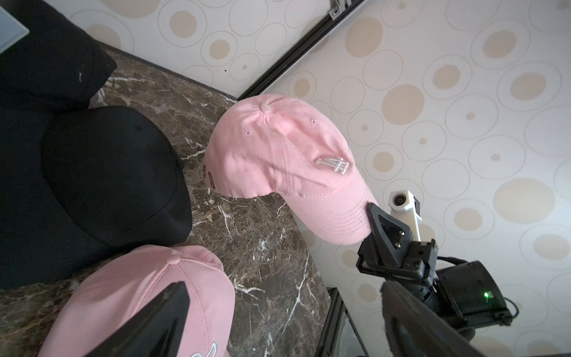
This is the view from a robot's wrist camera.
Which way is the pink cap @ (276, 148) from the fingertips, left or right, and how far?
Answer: Probably 0.3 inches to the left.
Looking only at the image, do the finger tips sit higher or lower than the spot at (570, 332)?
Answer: The finger tips are higher in the image.
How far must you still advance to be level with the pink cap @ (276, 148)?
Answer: Roughly 6.5 inches.
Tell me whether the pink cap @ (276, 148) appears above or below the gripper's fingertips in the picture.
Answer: The pink cap @ (276, 148) appears above the gripper's fingertips in the picture.
